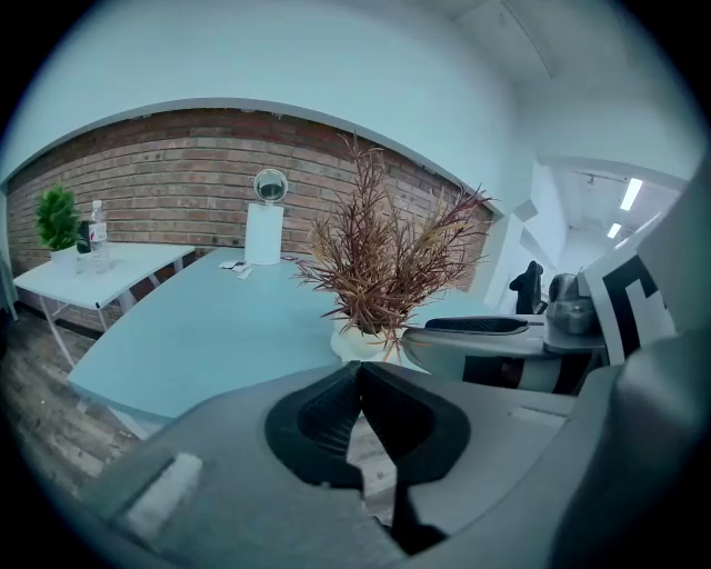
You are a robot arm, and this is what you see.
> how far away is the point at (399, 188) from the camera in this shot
90.9 centimeters.
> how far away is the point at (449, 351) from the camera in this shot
8.3 centimeters.
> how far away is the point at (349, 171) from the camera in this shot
77.6 centimeters.
